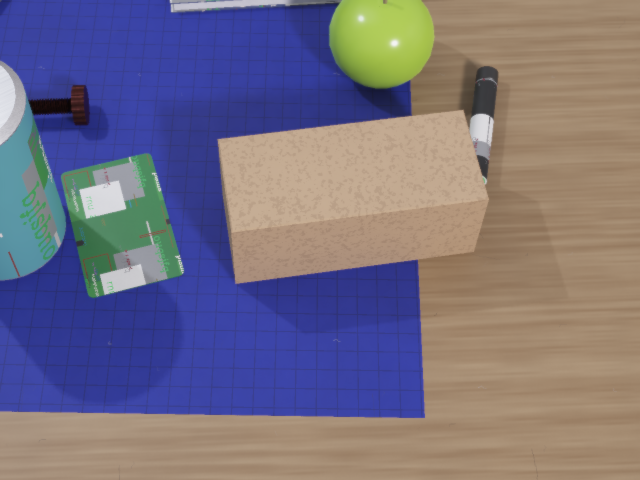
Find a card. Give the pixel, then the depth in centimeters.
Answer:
[121, 225], 64.0 centimeters

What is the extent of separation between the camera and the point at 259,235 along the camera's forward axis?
0.58 metres

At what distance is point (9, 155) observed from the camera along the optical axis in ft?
1.75

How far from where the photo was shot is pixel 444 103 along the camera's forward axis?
692 mm

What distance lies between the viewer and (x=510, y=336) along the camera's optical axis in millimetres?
612

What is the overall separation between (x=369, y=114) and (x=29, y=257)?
8.69 inches

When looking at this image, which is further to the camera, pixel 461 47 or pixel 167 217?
pixel 461 47

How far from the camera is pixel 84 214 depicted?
64.3 centimetres

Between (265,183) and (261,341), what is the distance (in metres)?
0.09

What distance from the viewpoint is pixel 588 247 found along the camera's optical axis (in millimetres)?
642

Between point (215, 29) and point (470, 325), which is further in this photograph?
point (215, 29)

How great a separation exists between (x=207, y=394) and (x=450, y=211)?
0.526 feet

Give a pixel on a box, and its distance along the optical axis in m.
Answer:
(351,195), 0.587 m

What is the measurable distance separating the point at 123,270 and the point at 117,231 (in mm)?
26

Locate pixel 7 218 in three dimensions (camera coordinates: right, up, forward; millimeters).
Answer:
(-158, 11, 569)

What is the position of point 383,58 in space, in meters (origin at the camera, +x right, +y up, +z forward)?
(0.037, 0.106, 0.653)

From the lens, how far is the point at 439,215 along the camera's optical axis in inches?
23.43

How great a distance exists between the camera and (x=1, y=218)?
1.858ft
